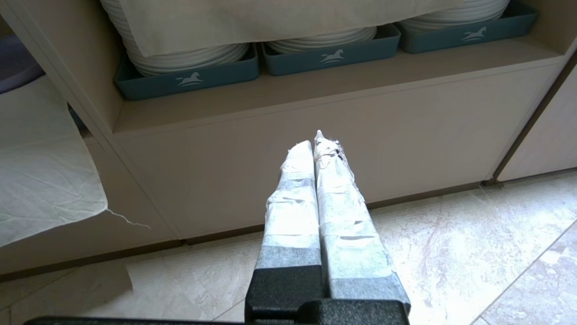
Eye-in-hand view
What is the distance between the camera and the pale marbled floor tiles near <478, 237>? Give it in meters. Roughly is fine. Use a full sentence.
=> From the viewpoint of this photo, the pale marbled floor tiles near <478, 237> is 0.72 m away.
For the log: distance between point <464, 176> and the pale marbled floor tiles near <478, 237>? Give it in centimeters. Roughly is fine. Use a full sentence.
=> As the crow flies, point <464, 176> to the pale marbled floor tiles near <478, 237> is 15 cm.
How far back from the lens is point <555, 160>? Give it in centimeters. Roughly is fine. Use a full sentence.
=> The distance between the lens and point <555, 160> is 75 cm.
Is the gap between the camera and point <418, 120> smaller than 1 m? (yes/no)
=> Yes
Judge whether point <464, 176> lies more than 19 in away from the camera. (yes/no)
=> Yes
